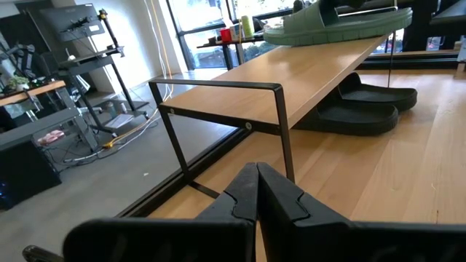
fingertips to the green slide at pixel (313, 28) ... 440 millimetres
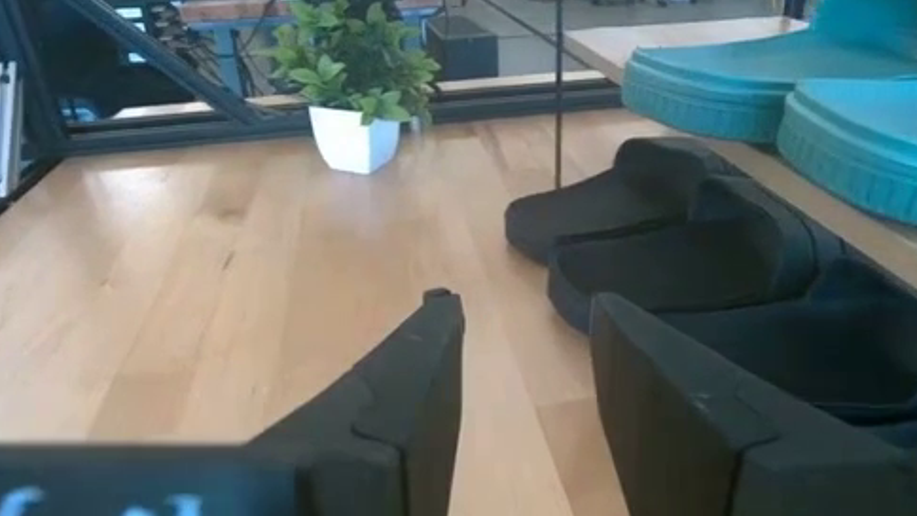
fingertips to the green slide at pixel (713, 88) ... 171 millimetres
